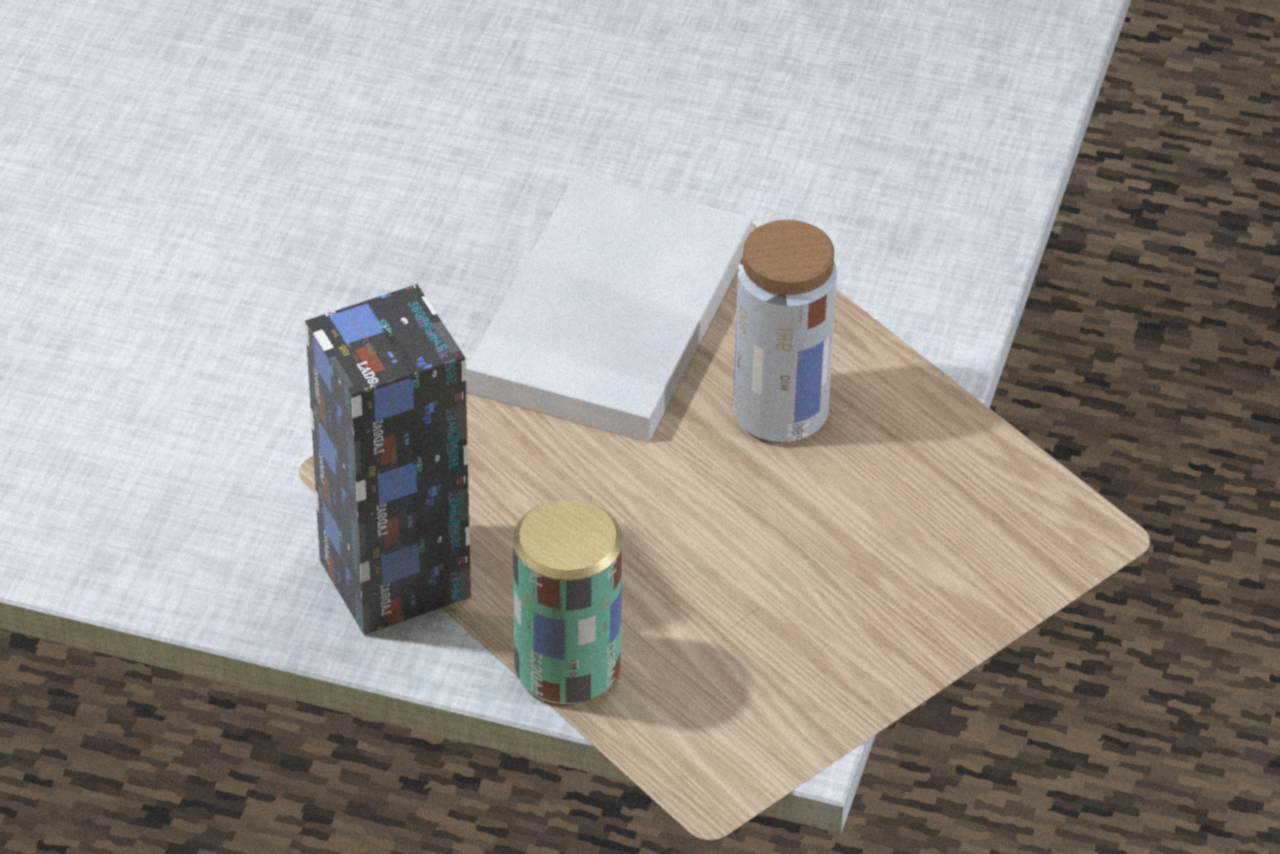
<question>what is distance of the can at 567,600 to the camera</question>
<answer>2.54 meters</answer>
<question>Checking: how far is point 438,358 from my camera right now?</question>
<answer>2.52 meters</answer>
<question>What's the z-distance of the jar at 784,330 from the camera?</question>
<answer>2.69 meters</answer>
